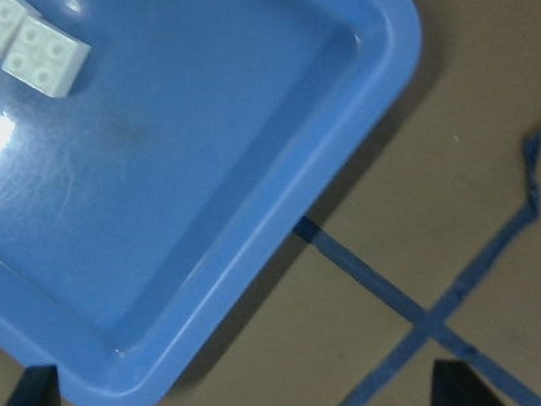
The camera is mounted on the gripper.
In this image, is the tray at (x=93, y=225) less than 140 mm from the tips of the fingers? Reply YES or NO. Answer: NO
